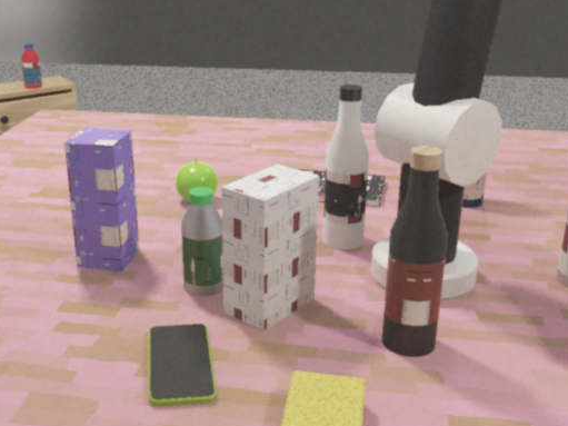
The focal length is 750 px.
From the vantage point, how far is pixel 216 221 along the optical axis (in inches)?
36.69

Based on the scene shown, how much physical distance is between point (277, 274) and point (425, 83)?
28.6 centimetres

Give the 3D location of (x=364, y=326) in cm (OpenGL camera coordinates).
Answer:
(9.5, -13.5, -90.4)

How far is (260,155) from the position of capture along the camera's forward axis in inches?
58.23

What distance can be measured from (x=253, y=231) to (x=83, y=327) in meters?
0.239

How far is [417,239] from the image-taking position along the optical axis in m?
0.794

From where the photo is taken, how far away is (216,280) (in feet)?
3.143

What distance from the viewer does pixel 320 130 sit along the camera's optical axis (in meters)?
1.634

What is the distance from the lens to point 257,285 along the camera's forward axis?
87.0 centimetres

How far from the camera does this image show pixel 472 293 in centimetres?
98.6

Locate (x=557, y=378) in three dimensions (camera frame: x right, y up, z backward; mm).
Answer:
(287, -175, -820)

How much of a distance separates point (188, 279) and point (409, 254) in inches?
11.86

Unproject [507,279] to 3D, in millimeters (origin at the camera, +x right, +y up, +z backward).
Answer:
(294, -88, -1022)

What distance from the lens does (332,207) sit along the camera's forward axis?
3.533 ft

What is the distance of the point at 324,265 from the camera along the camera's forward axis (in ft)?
3.439
